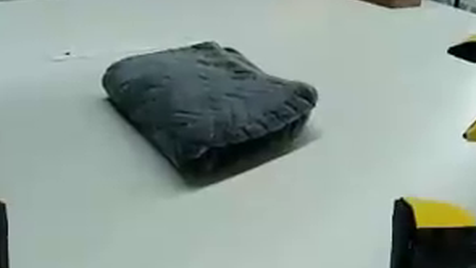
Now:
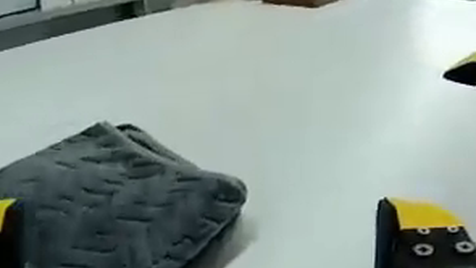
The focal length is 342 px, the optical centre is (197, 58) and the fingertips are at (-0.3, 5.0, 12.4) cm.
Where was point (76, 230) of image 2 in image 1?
[192, 94]
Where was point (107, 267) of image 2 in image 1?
[215, 118]
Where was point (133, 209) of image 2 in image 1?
[234, 91]
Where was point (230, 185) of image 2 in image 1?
[307, 89]
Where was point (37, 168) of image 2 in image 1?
[159, 59]
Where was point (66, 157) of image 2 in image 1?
[183, 57]
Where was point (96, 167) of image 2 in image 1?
[205, 67]
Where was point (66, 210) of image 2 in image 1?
[186, 82]
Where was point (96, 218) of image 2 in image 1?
[207, 91]
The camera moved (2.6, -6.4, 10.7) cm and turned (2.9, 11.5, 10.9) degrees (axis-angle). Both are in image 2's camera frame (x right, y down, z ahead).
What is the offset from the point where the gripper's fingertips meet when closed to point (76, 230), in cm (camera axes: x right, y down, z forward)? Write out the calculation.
Same point in image 1: (192, 94)
Lens distortion: too large to triangulate
Depth by eye: about 21.1 cm
Right of the camera: about -8.6 cm
Down from the camera: about 12.2 cm
From the fingertips = (right, down, depth) - fingertips = (-8.6, 12.2, 21.1) - (-0.3, 5.0, 12.4) = (-8.3, 7.2, 8.7) cm
Would closing now pinch that exact spot? no
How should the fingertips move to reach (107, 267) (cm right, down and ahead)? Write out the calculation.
Same point in image 1: (215, 118)
Lens distortion: too large to triangulate
Depth by eye: about 18.2 cm
Right of the camera: about -5.7 cm
Down from the camera: about 13.2 cm
From the fingertips = (right, down, depth) - fingertips = (-5.7, 13.2, 18.2) - (-0.3, 5.0, 12.4) = (-5.4, 8.2, 5.8) cm
Would closing now pinch that exact spot? no
